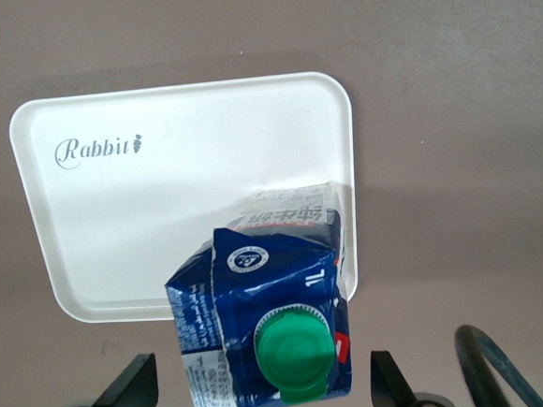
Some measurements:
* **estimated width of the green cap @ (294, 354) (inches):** 1.2
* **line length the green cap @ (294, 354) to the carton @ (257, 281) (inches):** 1.2
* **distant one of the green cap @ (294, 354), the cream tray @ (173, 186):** cream tray
